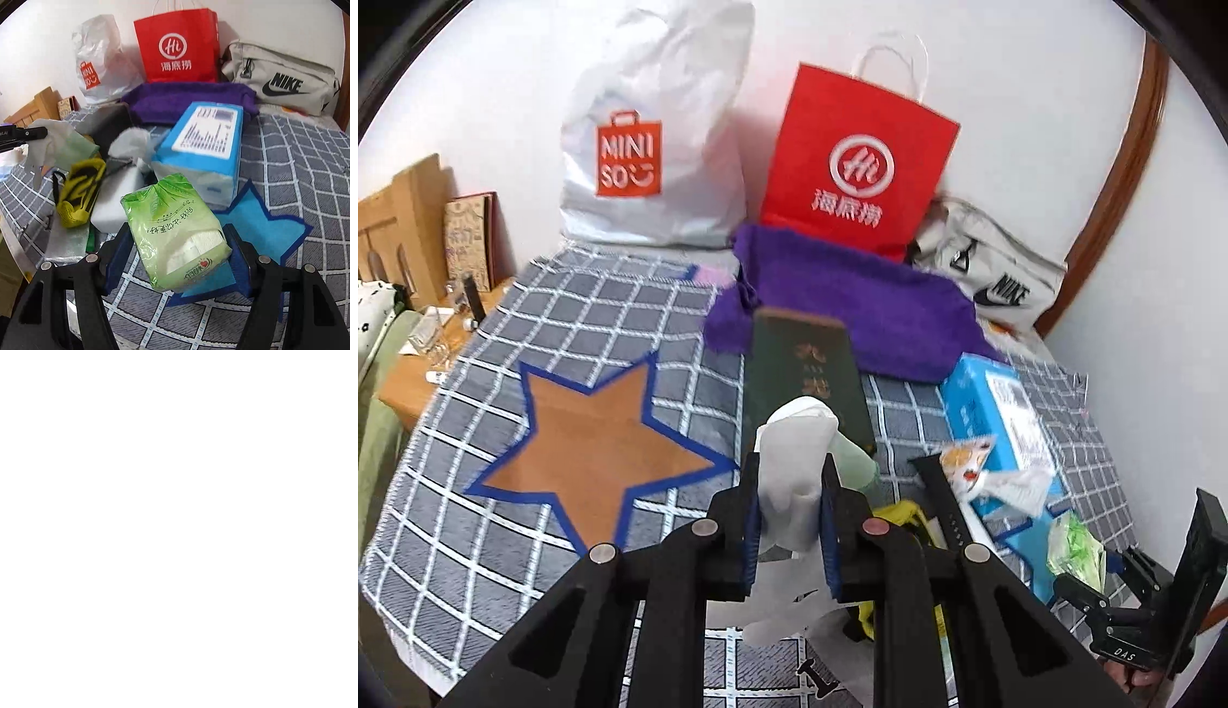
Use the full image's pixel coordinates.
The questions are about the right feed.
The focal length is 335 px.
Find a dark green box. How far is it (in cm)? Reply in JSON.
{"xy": [804, 376], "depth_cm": 21.7}
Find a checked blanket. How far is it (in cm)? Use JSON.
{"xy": [587, 327], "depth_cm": 27.2}
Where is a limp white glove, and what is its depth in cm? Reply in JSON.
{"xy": [796, 437], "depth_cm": 10.8}
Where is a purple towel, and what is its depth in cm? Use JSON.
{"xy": [864, 305], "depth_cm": 40.8}
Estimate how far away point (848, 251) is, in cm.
43.9
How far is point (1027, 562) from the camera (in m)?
0.22
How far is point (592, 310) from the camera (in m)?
0.29
